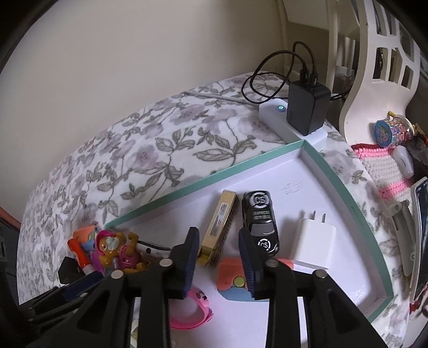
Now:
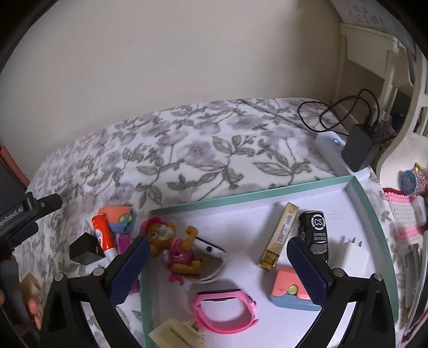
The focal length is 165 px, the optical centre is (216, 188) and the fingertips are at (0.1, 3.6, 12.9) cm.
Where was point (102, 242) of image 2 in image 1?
[79, 262]
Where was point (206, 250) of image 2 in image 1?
[146, 252]
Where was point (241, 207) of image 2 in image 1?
[181, 202]
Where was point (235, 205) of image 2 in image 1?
[175, 202]
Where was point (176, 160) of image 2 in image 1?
[126, 171]
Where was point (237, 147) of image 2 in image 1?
[178, 142]
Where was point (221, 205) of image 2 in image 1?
[162, 205]
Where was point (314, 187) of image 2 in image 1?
[257, 163]
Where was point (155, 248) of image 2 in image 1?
[107, 259]
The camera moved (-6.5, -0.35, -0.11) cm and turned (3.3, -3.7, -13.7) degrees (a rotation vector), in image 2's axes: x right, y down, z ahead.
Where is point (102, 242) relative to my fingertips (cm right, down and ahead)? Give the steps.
Match in image 1: (79, 262)
Lens distortion: too large to triangulate
Depth ≈ 17.4 cm
Right of the camera ≈ -15.4 cm
Down from the camera ≈ 7.2 cm
From the fingertips = (right, down, depth) - fingertips = (-15.4, 7.2, 17.4) - (0.1, 3.6, 12.9) = (-15.5, 3.6, 4.5) cm
If I closed now, would that point be between the fingertips? no
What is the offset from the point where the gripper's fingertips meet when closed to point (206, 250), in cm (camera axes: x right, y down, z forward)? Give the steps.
Match in image 1: (146, 252)
Lens distortion: too large to triangulate
Depth ≈ 14.7 cm
Right of the camera ≈ -0.9 cm
Down from the camera ≈ 5.8 cm
From the fingertips = (right, down, depth) - fingertips = (-0.9, 5.8, 14.7) - (0.1, 3.6, 12.9) = (-1.0, 2.2, 1.8) cm
If I closed now, would that point be between the fingertips? no
